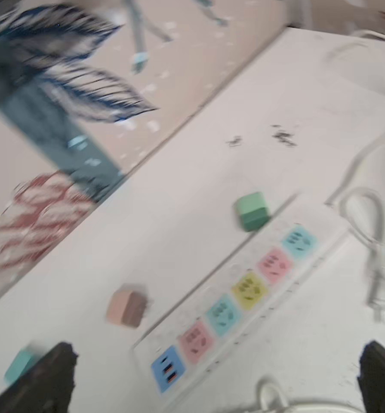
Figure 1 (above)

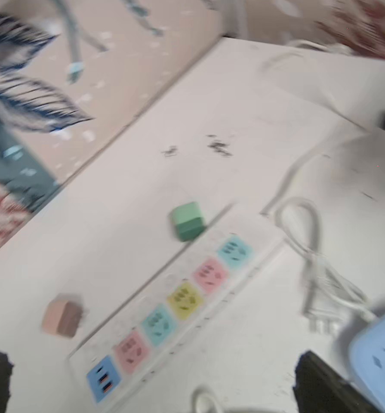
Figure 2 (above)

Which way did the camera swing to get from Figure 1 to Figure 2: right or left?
Right
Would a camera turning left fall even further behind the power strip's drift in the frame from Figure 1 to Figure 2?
No
